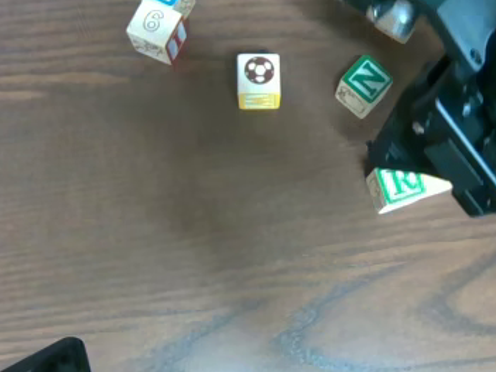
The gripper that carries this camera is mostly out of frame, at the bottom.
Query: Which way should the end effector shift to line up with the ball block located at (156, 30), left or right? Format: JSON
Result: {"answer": "left"}
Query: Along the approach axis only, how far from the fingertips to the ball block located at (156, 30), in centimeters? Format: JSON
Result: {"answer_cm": 27.3}
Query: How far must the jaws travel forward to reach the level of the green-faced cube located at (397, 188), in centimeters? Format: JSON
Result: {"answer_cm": 22.0}
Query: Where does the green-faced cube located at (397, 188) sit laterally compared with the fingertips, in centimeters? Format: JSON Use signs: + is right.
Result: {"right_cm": 6.3}
